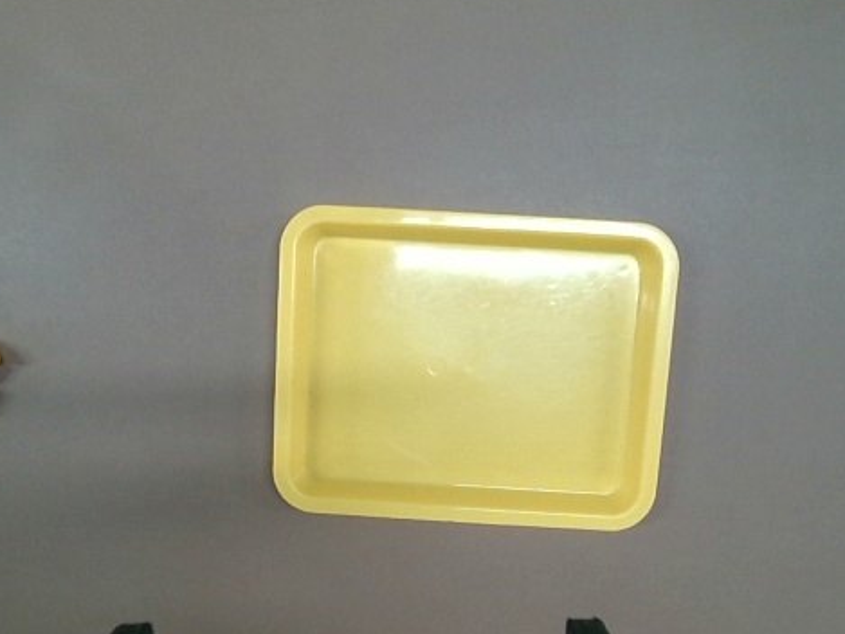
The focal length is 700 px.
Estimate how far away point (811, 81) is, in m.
0.58
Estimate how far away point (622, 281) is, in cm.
60.6
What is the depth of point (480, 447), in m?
0.63
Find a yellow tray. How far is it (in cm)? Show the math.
Position in the image: (472, 359)
Opposite edges: (278, 357), (667, 379)
Apparent size = sqrt((667 - 278)^2 + (379 - 357)^2) = 390 px
Real size ≈ 33.1 cm
Depth = focal length * real size / apparent size = 700 * 33.1 / 390 = 59.4 cm
